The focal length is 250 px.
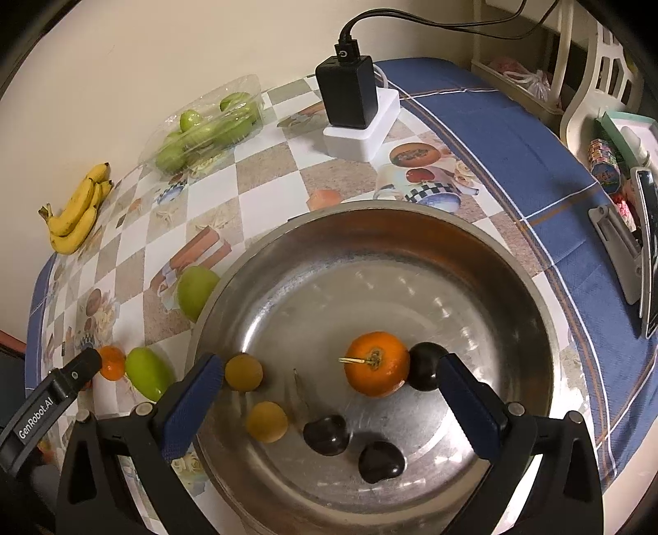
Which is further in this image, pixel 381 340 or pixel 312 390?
pixel 312 390

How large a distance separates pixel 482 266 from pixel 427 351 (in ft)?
0.220

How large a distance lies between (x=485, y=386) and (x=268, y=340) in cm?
13.7

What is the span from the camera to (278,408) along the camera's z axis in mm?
140

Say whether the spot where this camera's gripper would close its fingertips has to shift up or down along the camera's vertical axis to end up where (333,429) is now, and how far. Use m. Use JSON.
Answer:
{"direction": "down", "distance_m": 0.045}

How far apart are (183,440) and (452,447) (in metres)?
0.148

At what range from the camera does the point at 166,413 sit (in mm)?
60

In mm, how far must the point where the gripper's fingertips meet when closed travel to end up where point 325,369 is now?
33

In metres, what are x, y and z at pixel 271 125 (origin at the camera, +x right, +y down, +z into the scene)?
(-0.073, -0.205, 0.276)

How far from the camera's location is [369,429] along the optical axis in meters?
0.136

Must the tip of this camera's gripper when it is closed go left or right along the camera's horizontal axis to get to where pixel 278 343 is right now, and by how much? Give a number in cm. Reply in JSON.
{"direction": "left", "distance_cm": 3.5}

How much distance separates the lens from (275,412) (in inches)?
5.37

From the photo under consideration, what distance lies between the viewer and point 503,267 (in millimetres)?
128

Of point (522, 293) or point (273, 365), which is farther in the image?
point (273, 365)

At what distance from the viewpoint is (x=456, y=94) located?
9.84 inches

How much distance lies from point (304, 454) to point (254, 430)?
36mm

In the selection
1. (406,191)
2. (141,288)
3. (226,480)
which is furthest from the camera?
(141,288)

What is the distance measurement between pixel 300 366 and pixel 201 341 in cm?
6.8

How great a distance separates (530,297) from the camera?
0.115m

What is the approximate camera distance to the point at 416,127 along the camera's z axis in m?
0.228

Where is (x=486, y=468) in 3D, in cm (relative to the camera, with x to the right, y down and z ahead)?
(10.0, 11.6, 10.2)

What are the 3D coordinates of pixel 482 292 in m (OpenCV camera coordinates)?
(0.102, 0.006, 0.144)

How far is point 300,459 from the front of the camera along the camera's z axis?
135 mm

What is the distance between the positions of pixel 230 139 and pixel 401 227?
9.71 inches

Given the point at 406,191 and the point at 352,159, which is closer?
the point at 406,191

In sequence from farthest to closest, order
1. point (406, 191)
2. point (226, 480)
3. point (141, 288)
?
point (141, 288) → point (406, 191) → point (226, 480)

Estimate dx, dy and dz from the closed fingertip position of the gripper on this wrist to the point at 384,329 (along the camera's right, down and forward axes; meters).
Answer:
(0.035, -0.006, 0.029)
